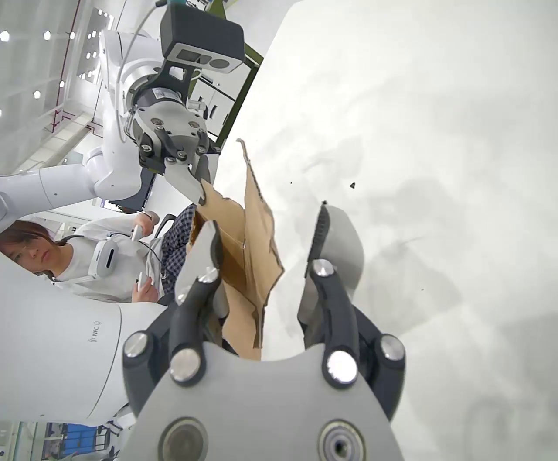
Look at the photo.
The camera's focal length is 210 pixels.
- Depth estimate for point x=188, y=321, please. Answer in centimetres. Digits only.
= 6.8
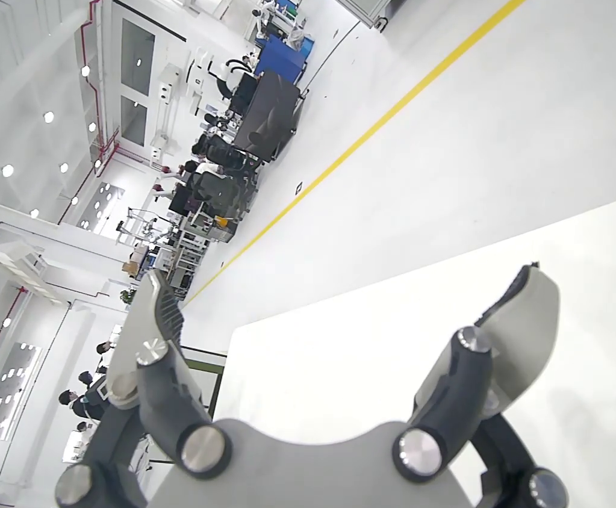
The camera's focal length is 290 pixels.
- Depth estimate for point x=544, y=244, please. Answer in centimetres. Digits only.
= 22.6
